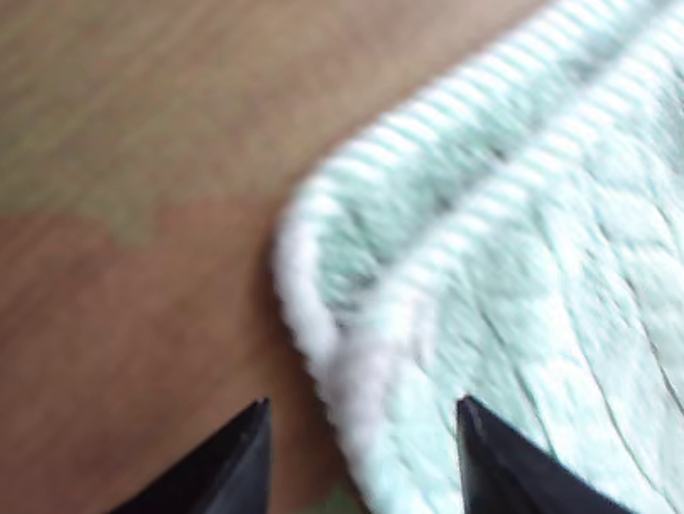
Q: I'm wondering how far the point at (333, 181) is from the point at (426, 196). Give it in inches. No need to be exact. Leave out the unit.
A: 1
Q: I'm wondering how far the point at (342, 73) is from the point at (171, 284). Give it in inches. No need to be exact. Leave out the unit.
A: 2
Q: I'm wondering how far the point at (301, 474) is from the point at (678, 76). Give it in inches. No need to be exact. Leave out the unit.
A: 6
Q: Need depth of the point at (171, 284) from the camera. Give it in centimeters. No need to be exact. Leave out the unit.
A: 15
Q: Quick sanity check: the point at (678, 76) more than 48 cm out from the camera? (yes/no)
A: no
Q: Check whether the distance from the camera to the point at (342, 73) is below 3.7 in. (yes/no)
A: no
